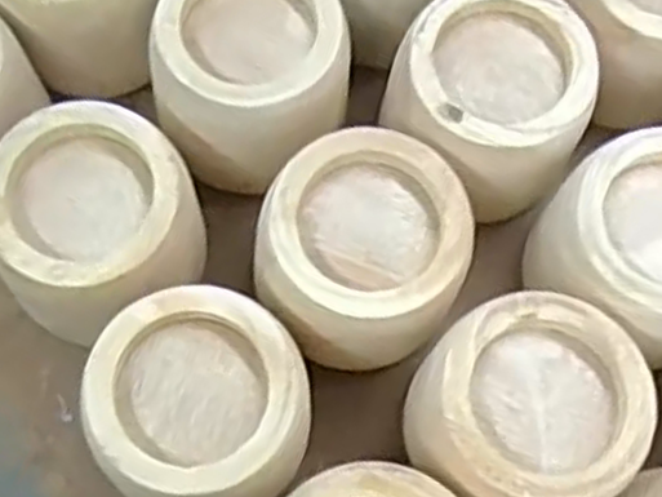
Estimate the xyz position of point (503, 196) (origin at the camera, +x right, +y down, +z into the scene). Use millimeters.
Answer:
(112, -33, 648)

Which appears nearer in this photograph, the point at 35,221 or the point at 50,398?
the point at 35,221

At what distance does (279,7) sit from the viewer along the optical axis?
64.4 cm

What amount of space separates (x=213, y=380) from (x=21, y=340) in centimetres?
18.5

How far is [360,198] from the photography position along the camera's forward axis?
61.1 cm

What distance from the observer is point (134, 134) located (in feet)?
1.93

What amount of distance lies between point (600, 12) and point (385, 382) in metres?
0.28

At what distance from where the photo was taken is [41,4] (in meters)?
0.63

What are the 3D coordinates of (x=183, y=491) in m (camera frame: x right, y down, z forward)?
(-0.081, 0.134, 0.540)

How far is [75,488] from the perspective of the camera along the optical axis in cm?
66.3

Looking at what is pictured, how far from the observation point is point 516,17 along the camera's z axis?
2.107ft

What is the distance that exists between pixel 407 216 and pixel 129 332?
0.18m

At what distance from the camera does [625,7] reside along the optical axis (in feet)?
2.09

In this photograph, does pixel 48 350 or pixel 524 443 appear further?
pixel 48 350

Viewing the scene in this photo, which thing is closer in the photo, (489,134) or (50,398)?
(489,134)

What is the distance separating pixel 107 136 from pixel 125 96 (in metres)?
0.11

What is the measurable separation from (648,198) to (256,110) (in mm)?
247

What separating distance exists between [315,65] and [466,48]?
0.10m

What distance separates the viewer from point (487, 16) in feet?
2.12

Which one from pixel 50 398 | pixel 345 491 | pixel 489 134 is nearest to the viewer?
pixel 345 491

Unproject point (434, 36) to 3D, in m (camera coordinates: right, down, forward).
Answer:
(0.065, -0.133, 0.627)

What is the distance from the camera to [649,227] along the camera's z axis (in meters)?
0.61

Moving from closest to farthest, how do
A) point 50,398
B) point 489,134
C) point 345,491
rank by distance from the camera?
point 345,491
point 489,134
point 50,398
